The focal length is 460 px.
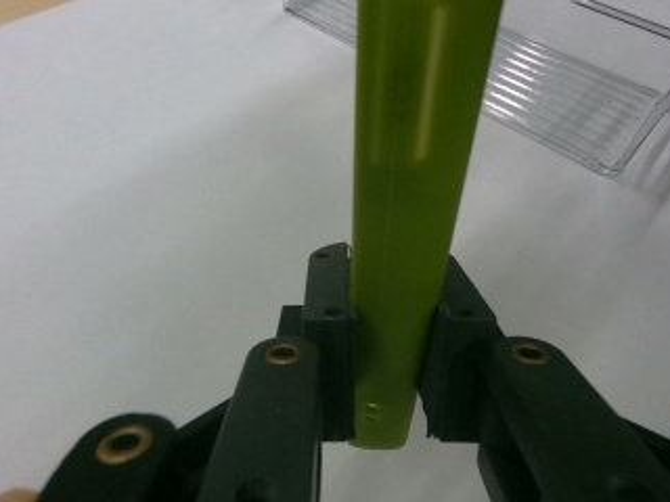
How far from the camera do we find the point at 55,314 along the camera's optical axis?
0.597 feet

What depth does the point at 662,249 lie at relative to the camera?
216 mm

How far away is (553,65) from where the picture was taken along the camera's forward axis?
0.300m

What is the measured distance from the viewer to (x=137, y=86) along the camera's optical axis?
270mm

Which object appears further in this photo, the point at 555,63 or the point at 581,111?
the point at 555,63

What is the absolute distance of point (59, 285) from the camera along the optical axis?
19.0cm

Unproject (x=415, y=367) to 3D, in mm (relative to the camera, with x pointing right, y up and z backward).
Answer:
(16, -23, -90)

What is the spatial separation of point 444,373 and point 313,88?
234mm

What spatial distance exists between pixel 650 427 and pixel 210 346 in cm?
16.9

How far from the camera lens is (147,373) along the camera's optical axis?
0.171 m

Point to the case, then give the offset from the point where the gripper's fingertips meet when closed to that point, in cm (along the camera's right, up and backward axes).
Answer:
(415,157), offset (0.0, 2.1, 5.0)

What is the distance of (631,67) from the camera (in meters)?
0.297

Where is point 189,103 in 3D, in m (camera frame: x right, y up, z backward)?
(-0.084, 0.085, -0.263)

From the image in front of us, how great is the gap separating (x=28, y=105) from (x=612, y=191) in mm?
323

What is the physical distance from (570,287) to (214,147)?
18.9 centimetres

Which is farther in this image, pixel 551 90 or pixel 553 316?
pixel 551 90

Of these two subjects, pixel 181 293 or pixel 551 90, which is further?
pixel 551 90

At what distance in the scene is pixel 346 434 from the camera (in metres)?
0.085
